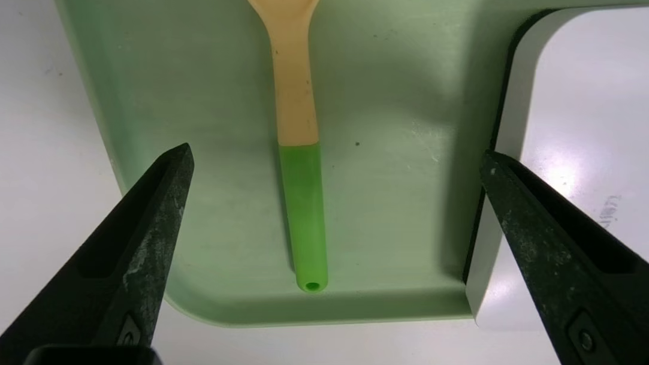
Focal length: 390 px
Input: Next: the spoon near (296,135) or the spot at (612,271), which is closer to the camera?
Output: the spot at (612,271)
